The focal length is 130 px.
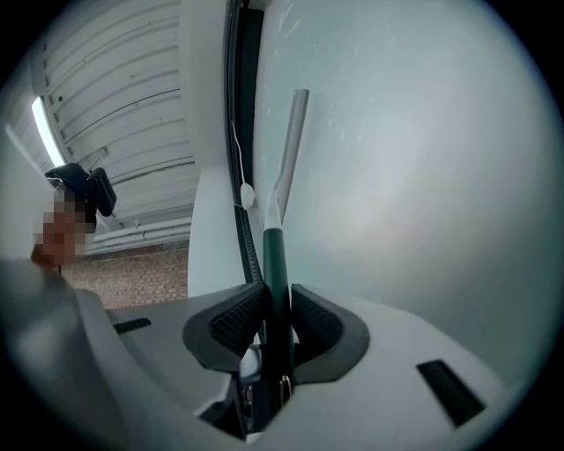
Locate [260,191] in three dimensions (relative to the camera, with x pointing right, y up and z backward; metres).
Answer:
(-0.082, 0.121, -0.512)

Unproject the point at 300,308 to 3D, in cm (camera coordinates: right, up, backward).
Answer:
(1.4, -6.1, -8.4)

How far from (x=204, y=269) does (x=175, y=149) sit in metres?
1.395

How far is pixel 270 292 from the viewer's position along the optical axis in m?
0.099

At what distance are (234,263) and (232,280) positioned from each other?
72 mm

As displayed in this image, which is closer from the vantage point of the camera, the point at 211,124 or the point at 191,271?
the point at 191,271

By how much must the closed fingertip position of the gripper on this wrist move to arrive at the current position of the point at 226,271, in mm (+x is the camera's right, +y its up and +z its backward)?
(-221, -151, -401)

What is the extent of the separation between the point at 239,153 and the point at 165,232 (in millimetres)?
1728

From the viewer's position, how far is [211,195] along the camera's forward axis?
77.0cm

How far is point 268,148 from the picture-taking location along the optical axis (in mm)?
325

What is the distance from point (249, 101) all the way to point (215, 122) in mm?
813

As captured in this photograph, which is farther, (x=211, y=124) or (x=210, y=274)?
(x=211, y=124)

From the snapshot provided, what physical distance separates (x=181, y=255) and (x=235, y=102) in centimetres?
194.0

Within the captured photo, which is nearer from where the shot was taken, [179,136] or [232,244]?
[232,244]

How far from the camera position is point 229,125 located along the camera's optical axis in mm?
374

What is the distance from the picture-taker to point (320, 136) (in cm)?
20.0

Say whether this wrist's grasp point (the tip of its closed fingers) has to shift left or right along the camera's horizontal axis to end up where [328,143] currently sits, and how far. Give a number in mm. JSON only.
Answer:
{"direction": "right", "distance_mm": 60}

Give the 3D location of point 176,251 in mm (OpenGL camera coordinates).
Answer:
(-1482, -414, -1584)

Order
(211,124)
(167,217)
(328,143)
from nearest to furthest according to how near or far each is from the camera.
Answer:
1. (328,143)
2. (211,124)
3. (167,217)

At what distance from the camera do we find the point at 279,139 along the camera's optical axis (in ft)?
0.814

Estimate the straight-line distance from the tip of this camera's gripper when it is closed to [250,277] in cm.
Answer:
40.5

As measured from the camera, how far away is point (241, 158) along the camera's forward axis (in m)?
0.489

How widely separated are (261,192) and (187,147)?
1.309 m

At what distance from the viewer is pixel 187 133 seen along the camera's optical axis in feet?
3.369

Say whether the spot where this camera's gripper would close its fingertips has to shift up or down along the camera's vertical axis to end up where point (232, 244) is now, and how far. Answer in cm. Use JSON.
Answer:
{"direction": "down", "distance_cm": 4.9}

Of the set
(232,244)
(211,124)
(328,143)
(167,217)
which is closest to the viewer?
(328,143)

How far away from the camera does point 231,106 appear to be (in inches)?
12.63
